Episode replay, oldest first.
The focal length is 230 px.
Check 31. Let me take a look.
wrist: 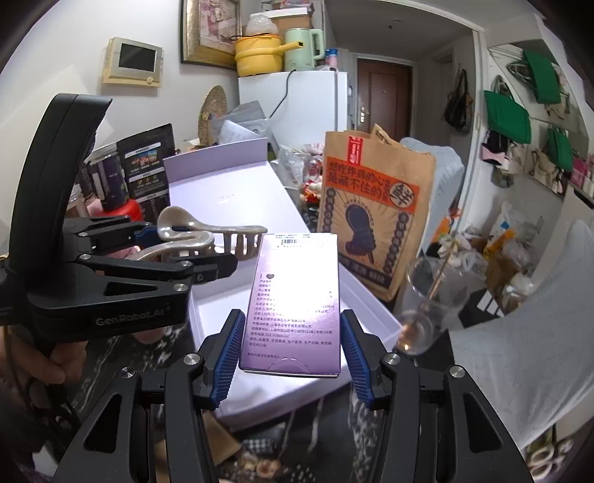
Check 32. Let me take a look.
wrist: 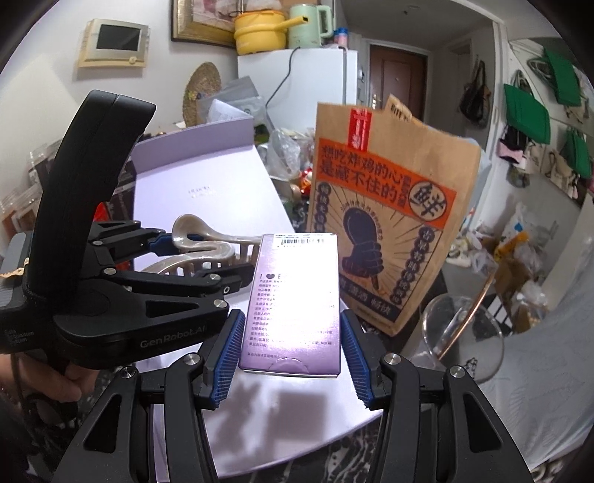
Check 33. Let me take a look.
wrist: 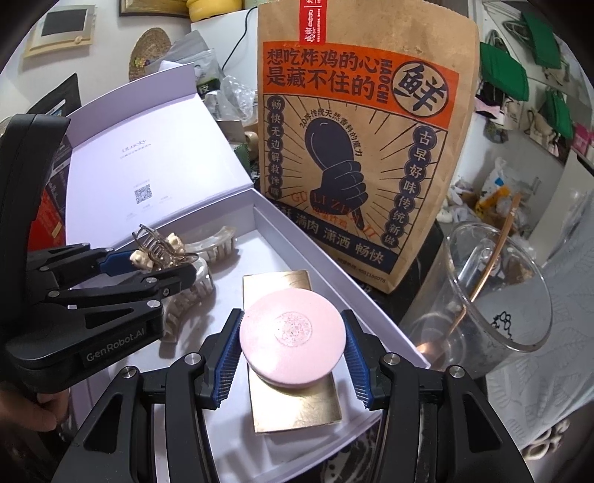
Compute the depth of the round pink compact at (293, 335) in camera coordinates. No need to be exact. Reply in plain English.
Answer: The camera is separated from the round pink compact at (293, 335) by 98 millimeters.
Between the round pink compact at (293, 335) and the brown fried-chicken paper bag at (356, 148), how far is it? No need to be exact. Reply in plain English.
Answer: The estimated distance from the round pink compact at (293, 335) to the brown fried-chicken paper bag at (356, 148) is 123 millimeters.
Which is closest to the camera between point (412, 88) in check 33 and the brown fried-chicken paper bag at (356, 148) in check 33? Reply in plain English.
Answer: Between point (412, 88) in check 33 and the brown fried-chicken paper bag at (356, 148) in check 33, the one more in the foreground is point (412, 88) in check 33.
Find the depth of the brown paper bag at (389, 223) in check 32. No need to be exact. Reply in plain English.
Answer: Judging by eye, the brown paper bag at (389, 223) in check 32 is 197 millimeters from the camera.
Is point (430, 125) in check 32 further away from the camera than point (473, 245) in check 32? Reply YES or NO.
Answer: YES
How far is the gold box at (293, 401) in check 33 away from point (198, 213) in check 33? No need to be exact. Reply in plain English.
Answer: Point (198, 213) in check 33 lies at a distance from the gold box at (293, 401) in check 33 of about 182 millimeters.
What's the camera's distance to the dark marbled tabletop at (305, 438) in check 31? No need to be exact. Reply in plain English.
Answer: The dark marbled tabletop at (305, 438) in check 31 appears at a camera distance of 186 millimeters.
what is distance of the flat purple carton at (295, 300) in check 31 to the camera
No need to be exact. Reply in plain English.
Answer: From where the picture was taken, the flat purple carton at (295, 300) in check 31 is about 121 millimeters away.
